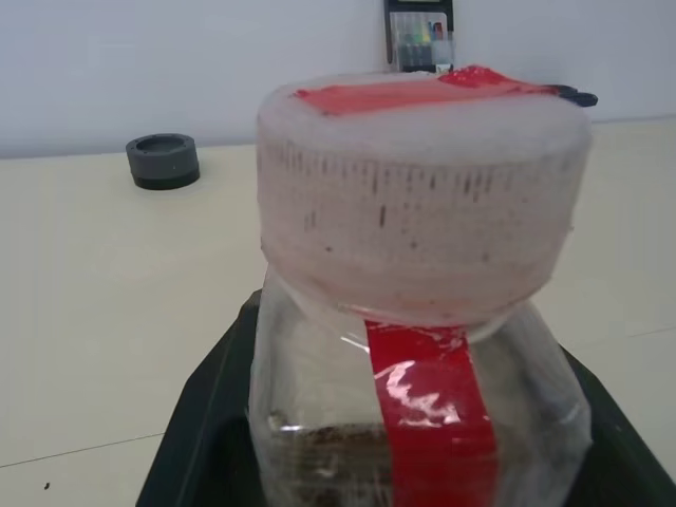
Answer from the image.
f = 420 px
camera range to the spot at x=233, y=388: 7 centimeters
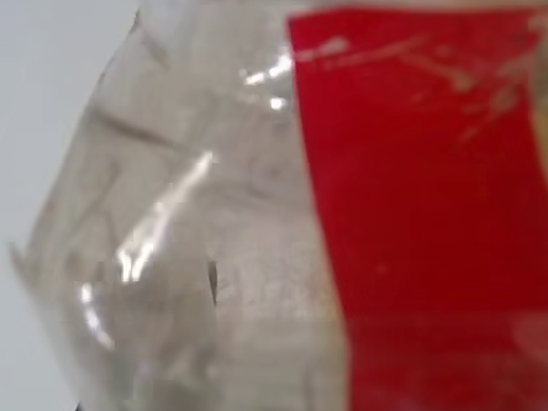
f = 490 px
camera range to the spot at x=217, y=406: 18 centimeters
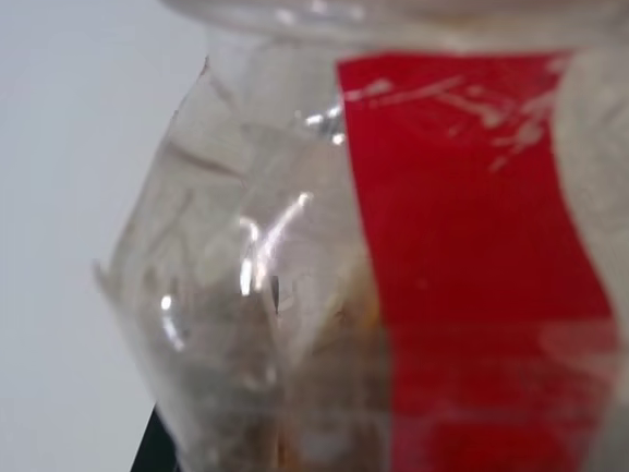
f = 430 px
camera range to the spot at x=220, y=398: 17 centimeters
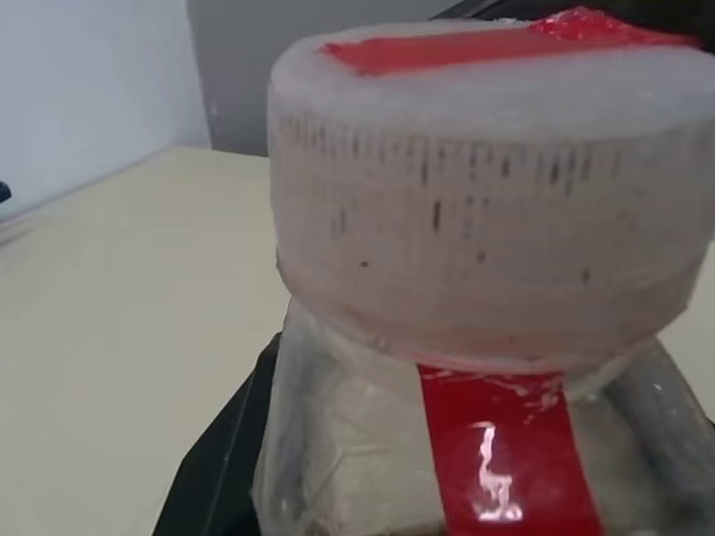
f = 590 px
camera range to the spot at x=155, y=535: 6 centimeters
